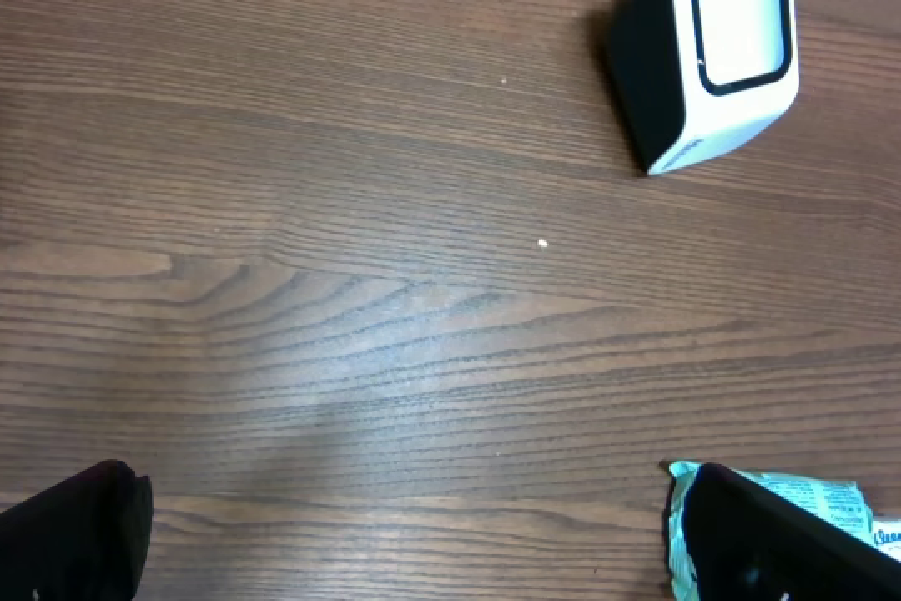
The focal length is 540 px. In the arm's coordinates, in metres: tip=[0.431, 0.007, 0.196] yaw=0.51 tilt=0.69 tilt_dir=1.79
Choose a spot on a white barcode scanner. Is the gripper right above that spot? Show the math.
White barcode scanner: pixel (703, 52)
Where the gripper would land: (308, 437)
Offset right in the picture ≈ 0.206 m
Offset up in the picture ≈ 0.214 m
Picture right, in the arm's axes = (cos(yaw), sin(yaw)) = (cos(0.51), sin(0.51)) = (0.873, 0.488)
Picture up, in the arm's axes = (-sin(yaw), cos(yaw)) = (-0.488, 0.873)
Move = offset right × picture right + offset up × picture up = 0.206 × (0.873, 0.488) + 0.214 × (-0.488, 0.873) = (0.075, 0.287) m
Goal = tip + move = (0.431, 0.007) + (0.075, 0.287) = (0.506, 0.294) m
Length of the move = √(0.075² + 0.287²) = 0.297 m
Lined up (within 0.02 m)? 0.297 ≥ 0.02, so no
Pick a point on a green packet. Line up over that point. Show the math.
Green packet: pixel (833, 499)
Where the gripper would land: (308, 437)
Offset right in the picture ≈ 0.311 m
Offset up in the picture ≈ -0.036 m
Picture right, in the arm's axes = (cos(yaw), sin(yaw)) = (cos(0.51), sin(0.51)) = (0.873, 0.488)
Picture up, in the arm's axes = (-sin(yaw), cos(yaw)) = (-0.488, 0.873)
Move = offset right × picture right + offset up × picture up = 0.311 × (0.873, 0.488) + (-0.036) × (-0.488, 0.873) = (0.289, 0.120) m
Goal = tip + move = (0.431, 0.007) + (0.289, 0.120) = (0.720, 0.127) m
Length of the move = √(0.289² + 0.120²) = 0.313 m
Lined up already (within 0.02 m)? 0.313 ≥ 0.02, so no
